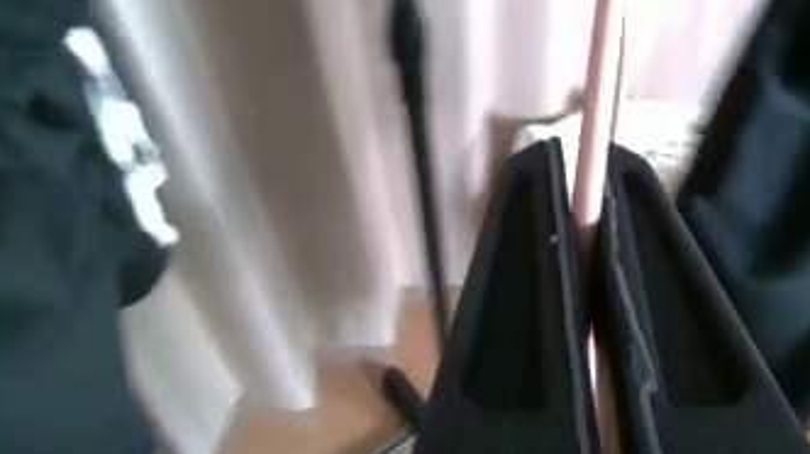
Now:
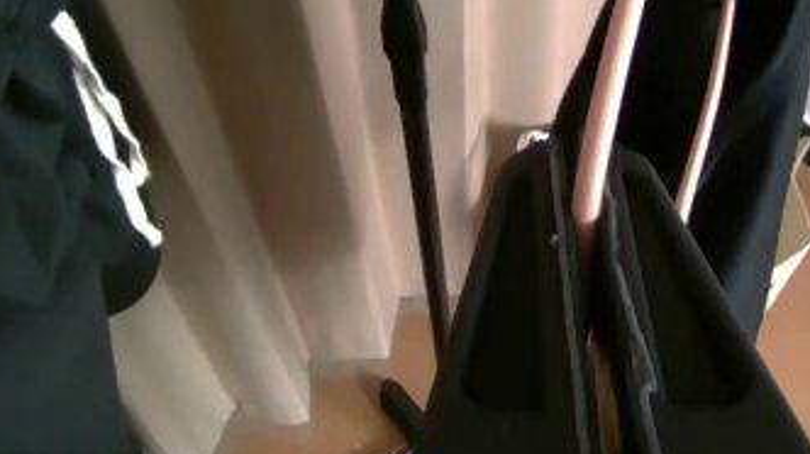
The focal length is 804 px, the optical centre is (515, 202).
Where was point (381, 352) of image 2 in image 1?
[384, 340]
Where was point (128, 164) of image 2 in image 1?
[145, 168]
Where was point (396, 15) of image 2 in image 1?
[400, 21]
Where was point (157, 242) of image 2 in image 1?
[169, 240]
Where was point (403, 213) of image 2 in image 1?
[406, 205]
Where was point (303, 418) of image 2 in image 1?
[308, 404]
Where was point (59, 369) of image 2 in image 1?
[79, 366]
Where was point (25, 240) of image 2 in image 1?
[47, 247]
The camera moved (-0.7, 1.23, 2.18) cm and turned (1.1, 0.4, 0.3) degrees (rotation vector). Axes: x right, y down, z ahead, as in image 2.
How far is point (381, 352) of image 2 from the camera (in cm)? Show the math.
Same point in image 1: (384, 340)
Lens distortion: small
Without the rotation = (384, 340) rotated by (-1.1, -0.4, -0.3) degrees = (379, 357)
Disparity in y = 357 − 352 = 5 px, too small to triangulate
Estimated depth ≈ 127.5 cm
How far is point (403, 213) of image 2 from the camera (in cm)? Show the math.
Same point in image 1: (406, 205)
Lens distortion: small
Without the rotation = (406, 205) rotated by (-1.1, -0.4, -0.3) degrees = (400, 221)
Disparity in y = 221 − 213 = 8 px, too small to triangulate
Estimated depth ≈ 121.3 cm
